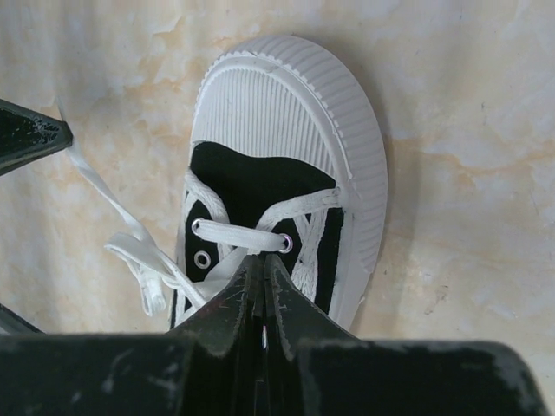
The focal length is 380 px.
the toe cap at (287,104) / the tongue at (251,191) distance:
1.6 inches
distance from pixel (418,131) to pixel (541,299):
3.4 inches
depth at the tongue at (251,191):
6.5 inches
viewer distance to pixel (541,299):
6.0 inches
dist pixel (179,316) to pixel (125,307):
6.4 inches
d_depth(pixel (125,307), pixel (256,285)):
8.2 inches
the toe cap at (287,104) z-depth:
5.8 inches
